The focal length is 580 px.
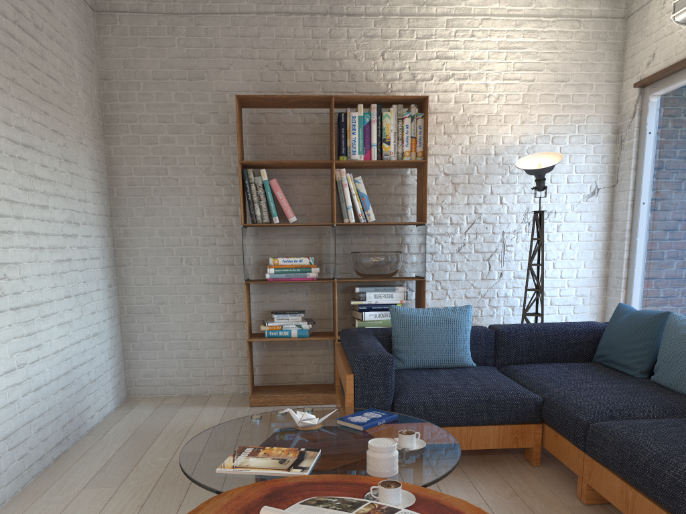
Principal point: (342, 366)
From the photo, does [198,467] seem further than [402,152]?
No

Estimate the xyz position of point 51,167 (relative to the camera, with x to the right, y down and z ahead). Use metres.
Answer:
(-1.68, -1.14, 3.36)

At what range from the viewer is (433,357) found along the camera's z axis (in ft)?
11.8

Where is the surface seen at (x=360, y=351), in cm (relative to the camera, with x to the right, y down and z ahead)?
(9, -7, 301)

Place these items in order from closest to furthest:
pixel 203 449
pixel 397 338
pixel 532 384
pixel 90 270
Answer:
pixel 203 449
pixel 532 384
pixel 397 338
pixel 90 270

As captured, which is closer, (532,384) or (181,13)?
(532,384)

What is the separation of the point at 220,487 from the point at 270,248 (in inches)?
117

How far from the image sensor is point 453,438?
2332mm

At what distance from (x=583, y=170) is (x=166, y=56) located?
3.27 metres

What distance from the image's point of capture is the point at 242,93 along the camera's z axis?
14.2 ft

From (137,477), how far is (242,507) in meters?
1.61

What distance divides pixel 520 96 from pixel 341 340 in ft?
8.09

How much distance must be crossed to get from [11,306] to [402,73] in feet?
10.4

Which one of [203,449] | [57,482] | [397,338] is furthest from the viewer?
[397,338]

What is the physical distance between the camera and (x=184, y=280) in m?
4.55

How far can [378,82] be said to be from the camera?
4.36 meters

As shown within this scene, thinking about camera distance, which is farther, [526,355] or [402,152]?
[402,152]

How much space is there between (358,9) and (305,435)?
11.3ft

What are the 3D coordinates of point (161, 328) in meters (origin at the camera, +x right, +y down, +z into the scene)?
(-1.43, -0.30, 4.61)

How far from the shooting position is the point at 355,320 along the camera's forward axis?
15.0 ft

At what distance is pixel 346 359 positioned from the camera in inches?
132

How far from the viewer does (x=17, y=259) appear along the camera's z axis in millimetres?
2926

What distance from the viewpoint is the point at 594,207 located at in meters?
4.66
